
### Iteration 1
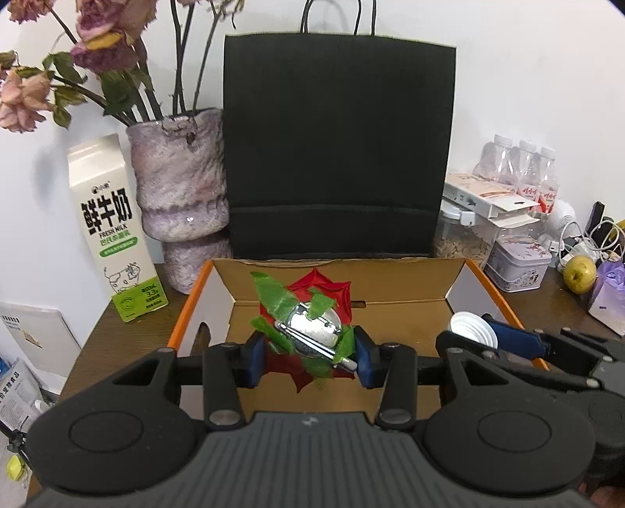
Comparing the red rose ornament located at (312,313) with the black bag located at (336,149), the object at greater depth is the black bag.

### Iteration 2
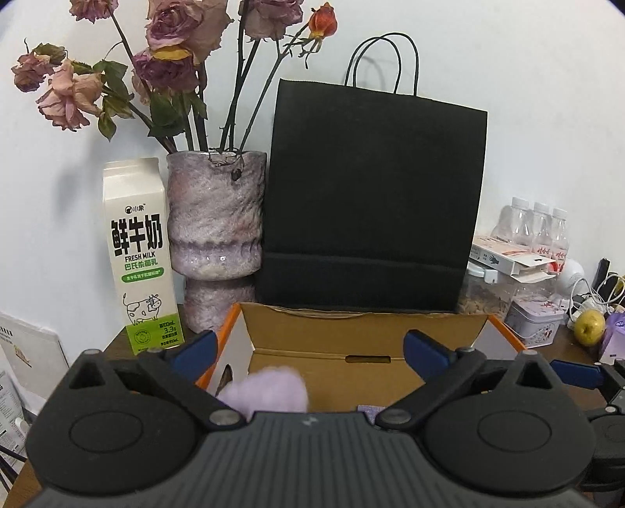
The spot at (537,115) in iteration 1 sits 35.9 centimetres from the camera.
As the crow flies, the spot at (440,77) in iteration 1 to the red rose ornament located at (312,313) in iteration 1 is 28.0 centimetres.

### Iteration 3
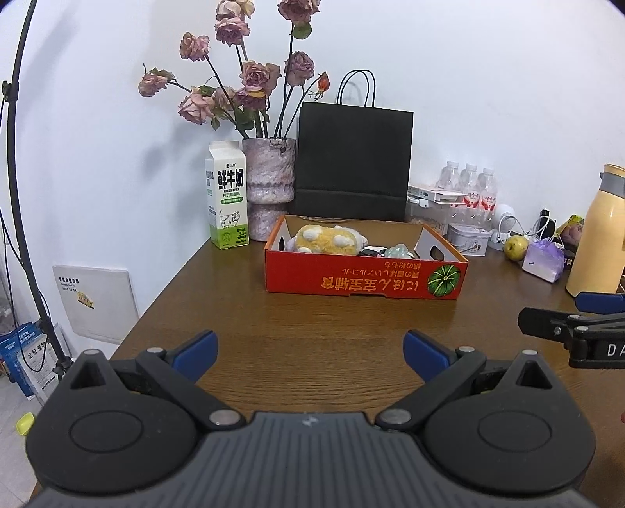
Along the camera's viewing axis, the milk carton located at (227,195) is 58.8 centimetres out.
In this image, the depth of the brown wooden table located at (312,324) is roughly 38.4 centimetres.
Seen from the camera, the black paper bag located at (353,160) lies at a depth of 61.4 centimetres.
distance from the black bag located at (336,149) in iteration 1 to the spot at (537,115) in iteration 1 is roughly 41.4 centimetres
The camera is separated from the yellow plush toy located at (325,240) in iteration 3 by 46.0 centimetres.
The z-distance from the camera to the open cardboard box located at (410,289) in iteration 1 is 36.3 centimetres.
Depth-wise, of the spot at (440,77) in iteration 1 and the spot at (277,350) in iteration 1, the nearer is the spot at (277,350) in iteration 1.
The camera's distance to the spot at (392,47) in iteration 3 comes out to 59.3 centimetres.
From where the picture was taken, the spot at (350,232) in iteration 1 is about 34.6 centimetres away.
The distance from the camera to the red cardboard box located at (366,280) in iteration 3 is 44.1 centimetres.
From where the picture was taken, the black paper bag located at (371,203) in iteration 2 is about 31.8 centimetres away.
